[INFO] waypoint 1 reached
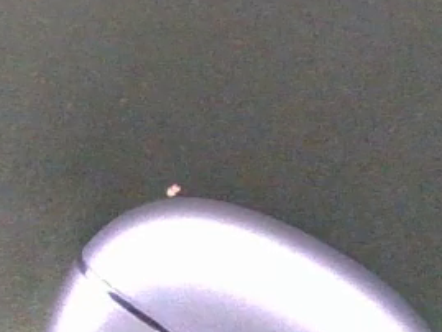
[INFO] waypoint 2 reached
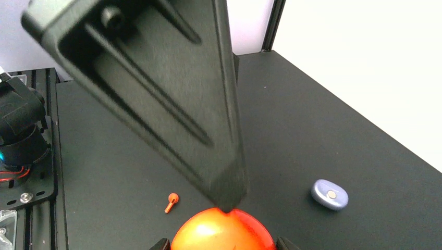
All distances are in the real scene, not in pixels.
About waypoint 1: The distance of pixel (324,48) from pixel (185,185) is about 3.5 cm.
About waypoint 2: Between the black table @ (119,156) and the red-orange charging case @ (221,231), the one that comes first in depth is the red-orange charging case.
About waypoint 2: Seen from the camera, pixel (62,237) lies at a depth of 31.5 cm.
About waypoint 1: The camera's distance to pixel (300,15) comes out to 13.0 cm.
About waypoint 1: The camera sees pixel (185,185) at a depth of 13.1 cm.
